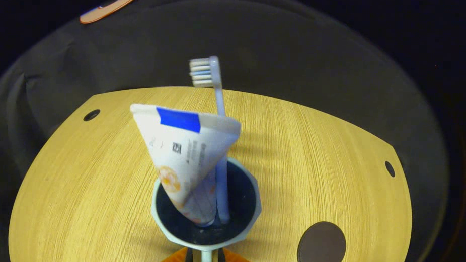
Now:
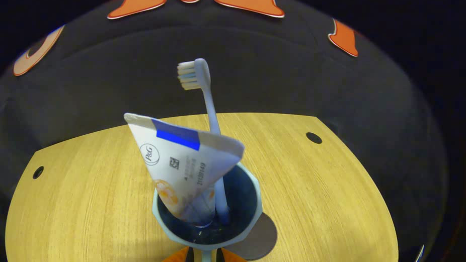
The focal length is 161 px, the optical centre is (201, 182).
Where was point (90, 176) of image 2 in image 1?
hidden
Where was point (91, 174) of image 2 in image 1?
hidden
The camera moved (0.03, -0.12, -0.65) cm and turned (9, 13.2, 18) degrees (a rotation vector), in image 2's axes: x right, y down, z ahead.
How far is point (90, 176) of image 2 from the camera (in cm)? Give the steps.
In image 1: hidden, so can't triangulate
Depth by eye ~ 28.3 cm
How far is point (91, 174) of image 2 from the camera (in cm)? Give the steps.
In image 1: hidden, so can't triangulate
Depth by eye ~ 28.6 cm
